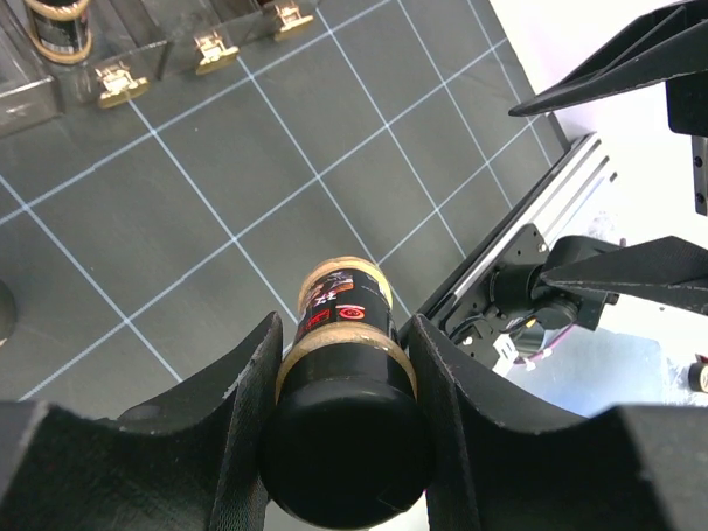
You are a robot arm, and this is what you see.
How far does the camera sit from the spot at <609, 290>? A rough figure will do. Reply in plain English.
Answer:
About 23 cm from the camera.
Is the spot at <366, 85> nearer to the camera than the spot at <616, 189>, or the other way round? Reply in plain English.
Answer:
That would be the spot at <366, 85>.
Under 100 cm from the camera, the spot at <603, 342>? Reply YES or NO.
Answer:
YES
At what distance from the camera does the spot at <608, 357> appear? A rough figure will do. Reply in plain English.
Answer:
Approximately 67 cm.
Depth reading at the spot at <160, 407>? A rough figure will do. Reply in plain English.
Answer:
The camera is 8 cm from the spot at <160, 407>.
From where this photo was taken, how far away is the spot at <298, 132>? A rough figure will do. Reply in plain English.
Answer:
Close to 44 cm.
